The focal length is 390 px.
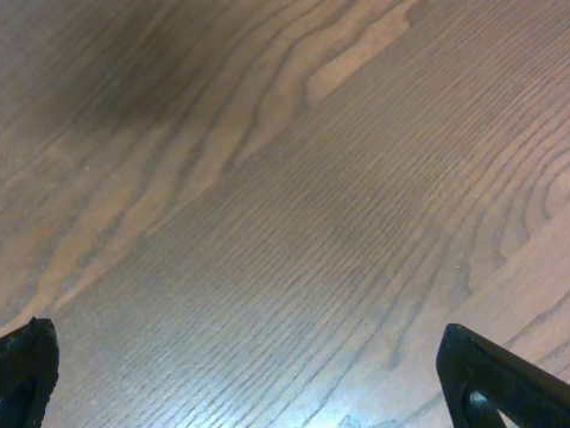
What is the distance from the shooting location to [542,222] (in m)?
0.309

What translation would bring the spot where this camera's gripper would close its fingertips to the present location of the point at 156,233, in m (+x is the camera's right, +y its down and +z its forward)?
(-0.077, -0.021, 0.157)

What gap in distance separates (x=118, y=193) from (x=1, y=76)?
0.363 ft

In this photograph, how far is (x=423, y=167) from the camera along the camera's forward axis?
0.293 m

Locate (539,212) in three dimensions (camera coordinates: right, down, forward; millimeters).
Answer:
(192, -1, 310)

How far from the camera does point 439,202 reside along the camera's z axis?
294 mm

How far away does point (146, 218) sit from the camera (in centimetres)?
25.1

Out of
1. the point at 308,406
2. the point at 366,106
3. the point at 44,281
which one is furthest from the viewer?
the point at 366,106

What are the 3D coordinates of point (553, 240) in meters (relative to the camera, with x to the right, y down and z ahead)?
(0.202, 0.020, 0.310)

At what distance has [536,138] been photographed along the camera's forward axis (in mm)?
314

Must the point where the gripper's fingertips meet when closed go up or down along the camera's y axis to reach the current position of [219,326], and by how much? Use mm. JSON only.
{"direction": "down", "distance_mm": 41}

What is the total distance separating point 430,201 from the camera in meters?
0.292

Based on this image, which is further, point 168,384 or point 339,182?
point 339,182

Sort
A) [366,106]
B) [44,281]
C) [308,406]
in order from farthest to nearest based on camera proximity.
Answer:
[366,106], [308,406], [44,281]

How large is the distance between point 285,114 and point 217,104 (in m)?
0.048

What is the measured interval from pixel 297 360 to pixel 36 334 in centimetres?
20.7

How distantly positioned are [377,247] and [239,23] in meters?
0.189

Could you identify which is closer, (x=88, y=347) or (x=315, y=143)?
(x=88, y=347)

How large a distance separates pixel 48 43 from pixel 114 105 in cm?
6.2

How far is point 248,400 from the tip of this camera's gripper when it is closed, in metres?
0.185

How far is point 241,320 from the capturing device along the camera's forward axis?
25.8 cm

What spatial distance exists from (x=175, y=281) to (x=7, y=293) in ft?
0.351

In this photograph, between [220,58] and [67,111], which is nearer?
[67,111]

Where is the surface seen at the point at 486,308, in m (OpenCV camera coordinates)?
(0.145, 0.069, 0.295)

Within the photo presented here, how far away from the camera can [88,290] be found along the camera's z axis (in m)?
0.240

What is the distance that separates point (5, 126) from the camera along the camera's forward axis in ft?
0.776

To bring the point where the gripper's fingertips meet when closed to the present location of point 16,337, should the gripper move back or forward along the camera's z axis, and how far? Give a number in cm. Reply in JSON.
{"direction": "back", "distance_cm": 2.0}
